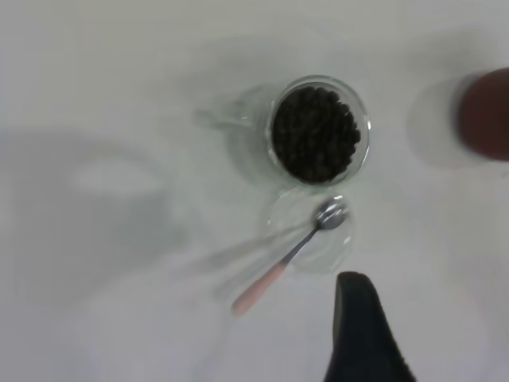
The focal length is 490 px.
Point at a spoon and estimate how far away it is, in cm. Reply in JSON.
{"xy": [331, 212], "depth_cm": 46.2}
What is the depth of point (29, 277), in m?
0.39
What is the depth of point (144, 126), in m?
0.41
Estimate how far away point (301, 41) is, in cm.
45.2
